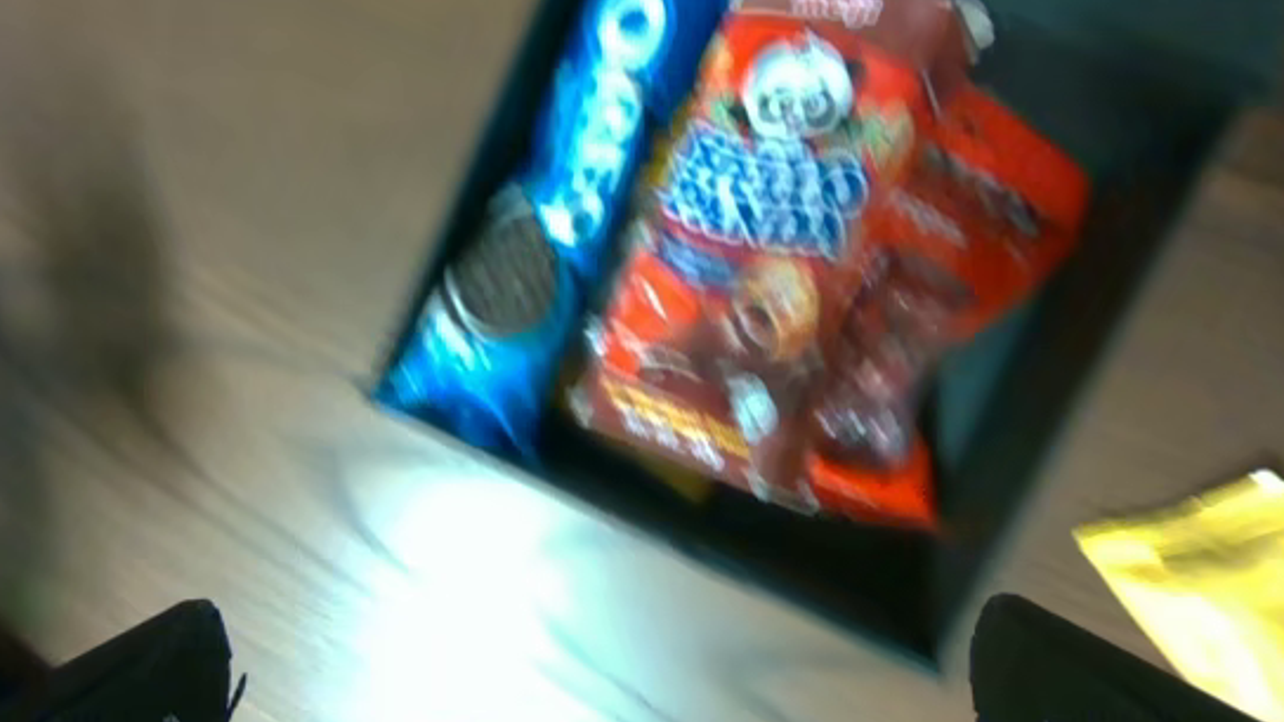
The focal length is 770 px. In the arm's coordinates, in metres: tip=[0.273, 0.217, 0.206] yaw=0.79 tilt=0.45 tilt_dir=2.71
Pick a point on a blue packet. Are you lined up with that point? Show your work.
Blue packet: pixel (657, 1)
Where the gripper would land: (676, 471)
Error right in the picture ≈ -0.004 m
Error up in the picture ≈ 0.151 m
Picture right, in the arm's axes = (cos(yaw), sin(yaw)) = (cos(0.79), sin(0.79)) = (0.704, 0.710)
Picture up, in the arm's axes = (-sin(yaw), cos(yaw)) = (-0.710, 0.704)
Move = error right × picture right + error up × picture up = -0.004 × (0.704, 0.710) + 0.151 × (-0.710, 0.704) = (-0.110, 0.103) m
New position = tip + move = (0.273, 0.217) + (-0.110, 0.103) = (0.163, 0.320) m
Distance to move = √((-0.110)² + 0.103²) = 0.151 m
Lined up (within 0.02 m)? 0.151 ≥ 0.02, so no
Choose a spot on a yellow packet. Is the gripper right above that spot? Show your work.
Yellow packet: pixel (1207, 569)
Where the gripper would land: (676, 471)
Error right in the picture ≈ 0.185 m
Error up in the picture ≈ -0.035 m
Picture right, in the arm's axes = (cos(yaw), sin(yaw)) = (cos(0.79), sin(0.79)) = (0.704, 0.710)
Picture up, in the arm's axes = (-sin(yaw), cos(yaw)) = (-0.710, 0.704)
Move = error right × picture right + error up × picture up = 0.185 × (0.704, 0.710) + (-0.035) × (-0.710, 0.704) = (0.155, 0.107) m
New position = tip + move = (0.273, 0.217) + (0.155, 0.107) = (0.428, 0.324) m
Distance to move = √(0.155² + 0.107²) = 0.188 m
Lined up (within 0.02 m)? 0.188 ≥ 0.02, so no
